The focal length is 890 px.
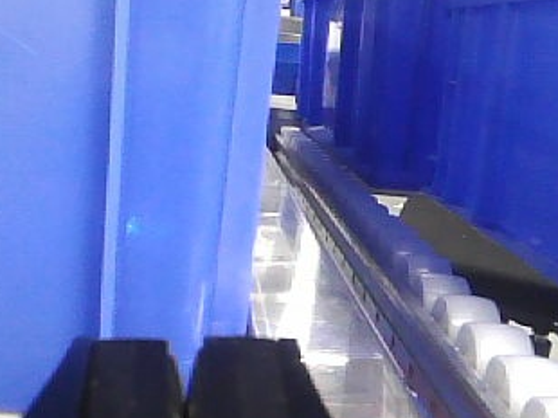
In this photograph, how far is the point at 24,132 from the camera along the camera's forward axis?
0.201 metres

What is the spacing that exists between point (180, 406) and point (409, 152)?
58.8 cm

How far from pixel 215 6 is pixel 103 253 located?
0.212ft

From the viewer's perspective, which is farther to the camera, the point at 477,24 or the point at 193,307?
the point at 477,24

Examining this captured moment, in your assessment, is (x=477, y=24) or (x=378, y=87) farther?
(x=378, y=87)

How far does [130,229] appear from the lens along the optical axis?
21.1cm

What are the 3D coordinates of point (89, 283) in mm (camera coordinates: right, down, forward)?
(-46, 18, 215)

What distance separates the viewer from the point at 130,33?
18.8 centimetres

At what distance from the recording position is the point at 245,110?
0.215m

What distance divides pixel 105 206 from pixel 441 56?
490 millimetres

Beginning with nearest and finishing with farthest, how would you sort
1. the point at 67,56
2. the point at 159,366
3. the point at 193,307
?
the point at 159,366 → the point at 67,56 → the point at 193,307

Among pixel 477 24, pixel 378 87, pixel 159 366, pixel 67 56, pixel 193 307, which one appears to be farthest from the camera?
pixel 378 87

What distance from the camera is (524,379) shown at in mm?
369

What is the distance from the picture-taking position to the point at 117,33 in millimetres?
185

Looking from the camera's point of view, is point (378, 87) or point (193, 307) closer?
point (193, 307)

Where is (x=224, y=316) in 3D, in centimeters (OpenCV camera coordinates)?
(-1.4, 2.8, 23.1)

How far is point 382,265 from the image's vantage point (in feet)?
1.771

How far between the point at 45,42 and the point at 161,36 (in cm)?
2.6

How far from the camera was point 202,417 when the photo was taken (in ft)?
0.304

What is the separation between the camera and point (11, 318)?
21.5 cm

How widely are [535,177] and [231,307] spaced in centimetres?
25.1

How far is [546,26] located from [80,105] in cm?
31.1

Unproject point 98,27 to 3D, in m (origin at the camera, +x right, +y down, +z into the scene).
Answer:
(-0.040, -0.040, 0.192)
